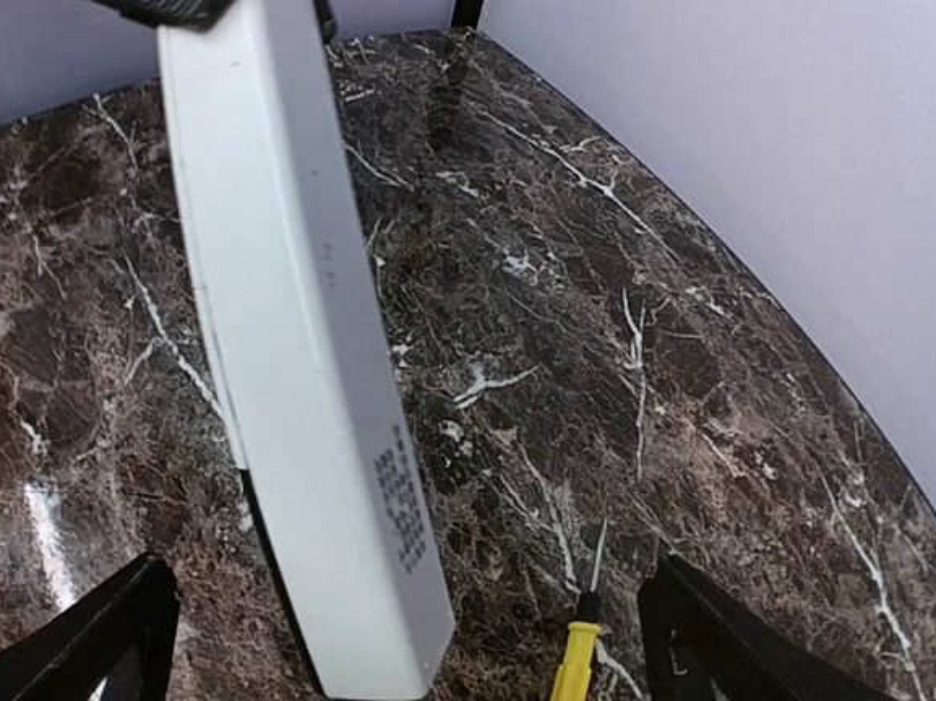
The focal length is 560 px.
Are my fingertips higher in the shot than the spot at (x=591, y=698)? yes
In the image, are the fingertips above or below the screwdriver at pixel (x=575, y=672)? above
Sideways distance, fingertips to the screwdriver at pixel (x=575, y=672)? right: 8.8 centimetres
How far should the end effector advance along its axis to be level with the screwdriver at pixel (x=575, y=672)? 7.8 centimetres
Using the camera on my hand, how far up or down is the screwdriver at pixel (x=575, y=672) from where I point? down: 19.2 centimetres
